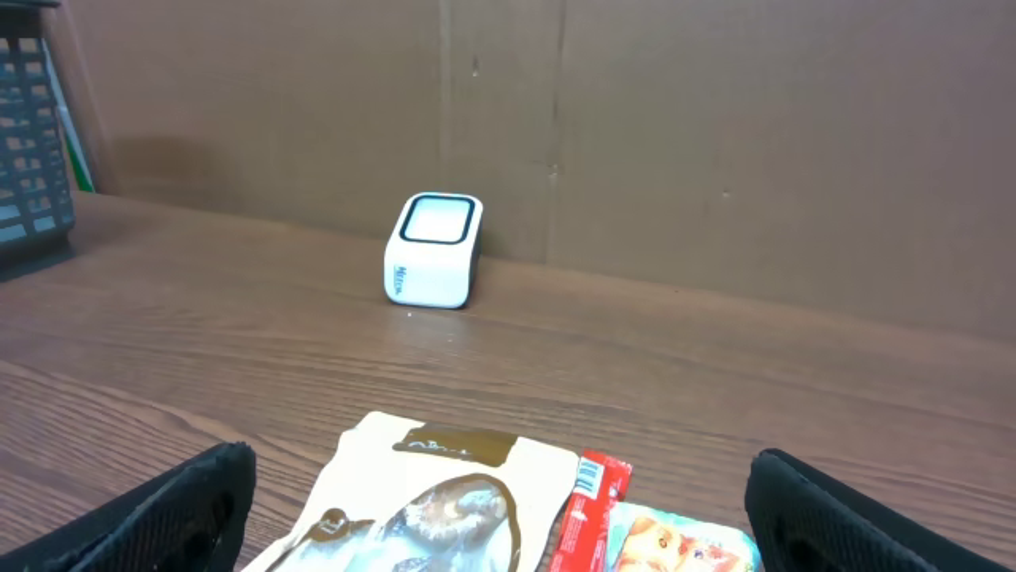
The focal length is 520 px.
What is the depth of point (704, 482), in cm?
33.1
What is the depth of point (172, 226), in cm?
73.5
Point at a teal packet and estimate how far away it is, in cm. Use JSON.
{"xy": [661, 541], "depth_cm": 23.7}
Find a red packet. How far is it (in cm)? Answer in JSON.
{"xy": [605, 474], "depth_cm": 32.7}
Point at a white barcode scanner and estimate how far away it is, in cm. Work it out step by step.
Pixel: (432, 253)
Edge pixels: (388, 246), (479, 253)
Size in pixels = √((479 - 388)² + (253 - 246)²) = 91 px
Physical size ≈ 9.2 cm
Distance from the camera = focal length × physical size / size in pixels = 520 × 9.2 / 91 = 52.6 cm
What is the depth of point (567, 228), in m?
0.62
